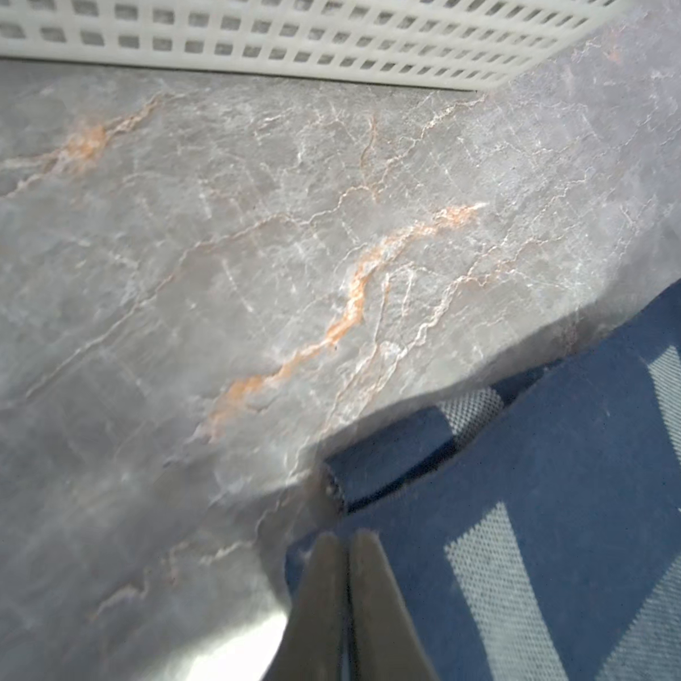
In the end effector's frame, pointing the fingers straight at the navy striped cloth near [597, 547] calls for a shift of 4.4 inches to the right and 2.4 inches down.
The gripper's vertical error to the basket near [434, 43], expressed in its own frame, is 4.7 inches up.
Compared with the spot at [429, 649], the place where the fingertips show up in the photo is higher.
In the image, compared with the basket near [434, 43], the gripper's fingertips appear lower.
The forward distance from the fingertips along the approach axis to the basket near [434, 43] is 5.4 inches.
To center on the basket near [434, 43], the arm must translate right.
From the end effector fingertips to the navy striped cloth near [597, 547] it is 5.3 inches.
